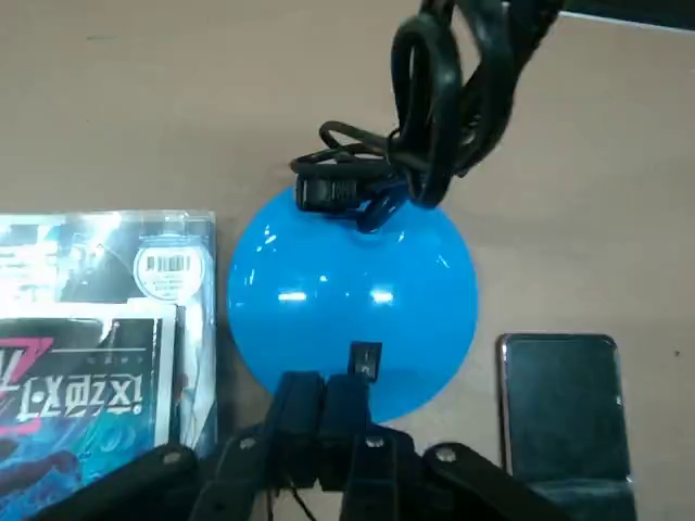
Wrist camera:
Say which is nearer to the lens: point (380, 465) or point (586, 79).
Point (380, 465)
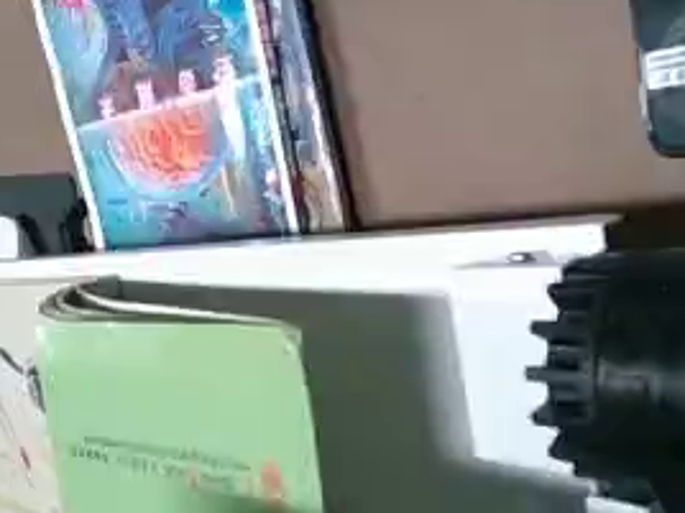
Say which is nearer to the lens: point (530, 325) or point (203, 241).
Point (530, 325)
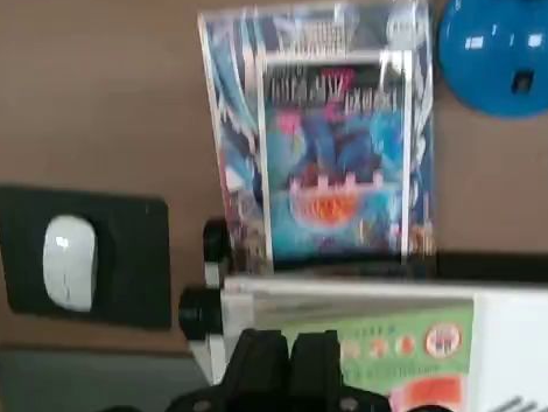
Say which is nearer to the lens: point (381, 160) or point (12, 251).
Point (381, 160)
